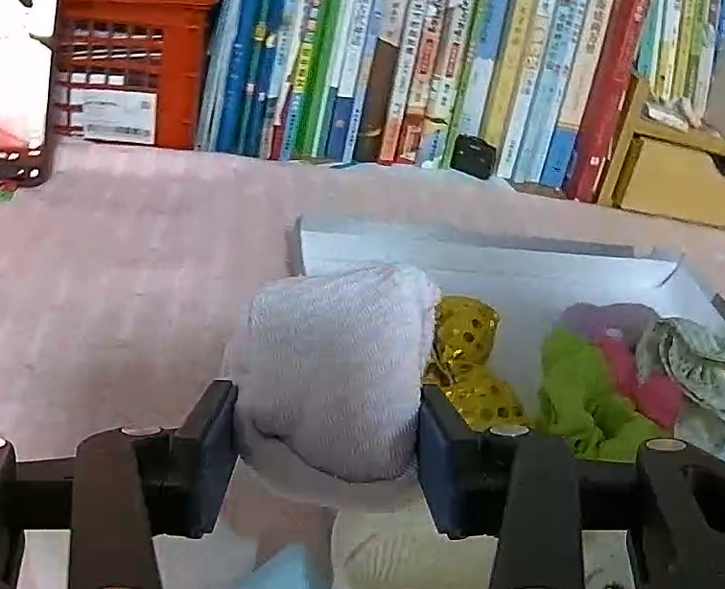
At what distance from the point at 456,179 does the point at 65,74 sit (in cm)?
34.7

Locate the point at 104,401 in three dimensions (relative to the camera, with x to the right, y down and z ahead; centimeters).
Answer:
(-12.3, 5.3, 32.7)

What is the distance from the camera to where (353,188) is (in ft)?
1.876

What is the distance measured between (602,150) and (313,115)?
0.263 metres

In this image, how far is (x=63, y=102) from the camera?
51.6 cm

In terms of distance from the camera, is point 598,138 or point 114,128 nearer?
point 114,128

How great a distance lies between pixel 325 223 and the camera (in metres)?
0.453

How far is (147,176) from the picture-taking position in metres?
0.514

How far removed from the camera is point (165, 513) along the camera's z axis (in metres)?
0.096

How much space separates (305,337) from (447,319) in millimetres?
240

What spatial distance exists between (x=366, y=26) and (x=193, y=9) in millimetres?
149

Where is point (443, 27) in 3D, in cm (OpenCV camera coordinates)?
(7.0, -22.4, 57.3)

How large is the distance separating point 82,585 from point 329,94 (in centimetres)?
55.9

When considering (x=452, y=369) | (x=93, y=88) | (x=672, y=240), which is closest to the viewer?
(x=452, y=369)

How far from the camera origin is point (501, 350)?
418mm

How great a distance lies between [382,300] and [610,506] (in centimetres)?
6.2

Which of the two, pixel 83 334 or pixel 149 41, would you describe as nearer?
pixel 83 334

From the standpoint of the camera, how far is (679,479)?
85mm

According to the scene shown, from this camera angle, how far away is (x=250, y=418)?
0.442ft

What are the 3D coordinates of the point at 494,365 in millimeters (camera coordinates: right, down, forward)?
(75, 41, 403)

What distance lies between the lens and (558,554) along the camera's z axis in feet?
0.234

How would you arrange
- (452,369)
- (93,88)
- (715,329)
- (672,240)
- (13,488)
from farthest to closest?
(672,240) → (93,88) → (715,329) → (452,369) → (13,488)

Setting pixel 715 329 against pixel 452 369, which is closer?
pixel 452 369
